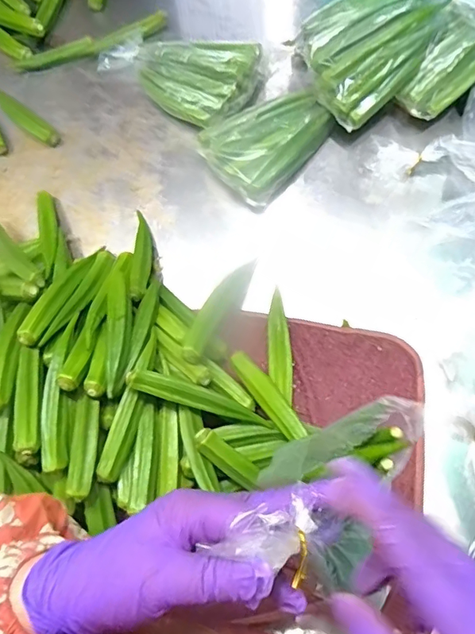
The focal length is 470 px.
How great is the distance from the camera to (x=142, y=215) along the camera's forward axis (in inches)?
22.65

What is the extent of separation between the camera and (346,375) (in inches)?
19.05

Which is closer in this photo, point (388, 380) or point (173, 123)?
point (388, 380)

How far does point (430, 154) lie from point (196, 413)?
1.245 ft

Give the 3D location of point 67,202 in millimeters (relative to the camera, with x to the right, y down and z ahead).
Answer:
(-214, -145, 600)

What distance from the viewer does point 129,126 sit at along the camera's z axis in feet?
2.048

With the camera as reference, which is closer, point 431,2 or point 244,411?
point 244,411

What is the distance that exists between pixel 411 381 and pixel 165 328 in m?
0.252

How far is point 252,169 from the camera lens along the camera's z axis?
530mm

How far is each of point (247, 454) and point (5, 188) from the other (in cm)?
46.3

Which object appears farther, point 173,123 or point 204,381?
point 173,123

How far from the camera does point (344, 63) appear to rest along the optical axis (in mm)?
532

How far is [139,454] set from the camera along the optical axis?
16.87 inches

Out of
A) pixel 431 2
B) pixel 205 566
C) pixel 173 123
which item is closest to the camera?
pixel 205 566

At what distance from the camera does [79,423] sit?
1.407 ft

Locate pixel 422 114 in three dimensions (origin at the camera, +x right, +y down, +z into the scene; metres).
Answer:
(0.211, -0.232, 0.543)

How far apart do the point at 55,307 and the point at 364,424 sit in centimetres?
32.6

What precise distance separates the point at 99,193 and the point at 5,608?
46.8 centimetres

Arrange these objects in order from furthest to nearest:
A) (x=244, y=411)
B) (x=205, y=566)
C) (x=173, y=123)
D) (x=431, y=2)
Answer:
(x=173, y=123) → (x=431, y=2) → (x=244, y=411) → (x=205, y=566)

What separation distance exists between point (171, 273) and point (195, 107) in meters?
0.211

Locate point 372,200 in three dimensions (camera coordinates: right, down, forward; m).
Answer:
(0.157, -0.135, 0.552)

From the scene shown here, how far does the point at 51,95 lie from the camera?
0.678 m

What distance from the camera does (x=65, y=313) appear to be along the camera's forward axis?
0.475 m
